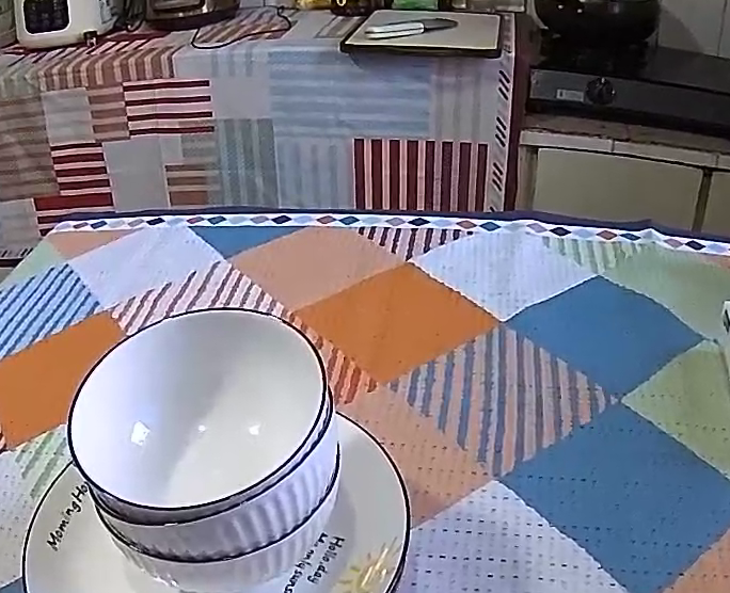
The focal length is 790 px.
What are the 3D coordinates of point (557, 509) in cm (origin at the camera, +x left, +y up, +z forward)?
(-11.3, -12.2, 44.5)

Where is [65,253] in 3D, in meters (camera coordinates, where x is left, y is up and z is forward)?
(0.301, 0.055, 0.777)

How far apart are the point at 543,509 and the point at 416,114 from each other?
1082 mm

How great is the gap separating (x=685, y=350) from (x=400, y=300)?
0.23 meters

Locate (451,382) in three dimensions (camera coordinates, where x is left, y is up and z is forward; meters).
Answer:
(-0.061, -0.060, 0.556)

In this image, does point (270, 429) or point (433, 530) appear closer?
point (270, 429)

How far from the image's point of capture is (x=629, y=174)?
1.41m

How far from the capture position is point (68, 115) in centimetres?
152.9

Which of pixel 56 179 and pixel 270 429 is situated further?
pixel 56 179

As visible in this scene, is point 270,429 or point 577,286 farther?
point 577,286

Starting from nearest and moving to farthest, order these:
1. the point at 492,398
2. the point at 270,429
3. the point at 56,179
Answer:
1. the point at 270,429
2. the point at 492,398
3. the point at 56,179

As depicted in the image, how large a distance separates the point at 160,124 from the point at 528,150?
694mm

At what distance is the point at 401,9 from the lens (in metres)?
1.62

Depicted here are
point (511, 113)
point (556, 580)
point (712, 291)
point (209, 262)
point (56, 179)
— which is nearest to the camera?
point (556, 580)

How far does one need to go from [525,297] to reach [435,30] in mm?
924

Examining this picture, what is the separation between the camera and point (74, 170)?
5.215 feet

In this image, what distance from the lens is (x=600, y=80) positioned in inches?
55.55

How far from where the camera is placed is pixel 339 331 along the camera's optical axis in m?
0.62

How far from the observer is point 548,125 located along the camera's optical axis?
1415 millimetres

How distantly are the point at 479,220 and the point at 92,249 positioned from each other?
1.252ft

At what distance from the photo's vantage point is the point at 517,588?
397 mm

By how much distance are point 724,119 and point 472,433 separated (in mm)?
1134

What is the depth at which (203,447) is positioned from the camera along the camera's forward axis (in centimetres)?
35.1
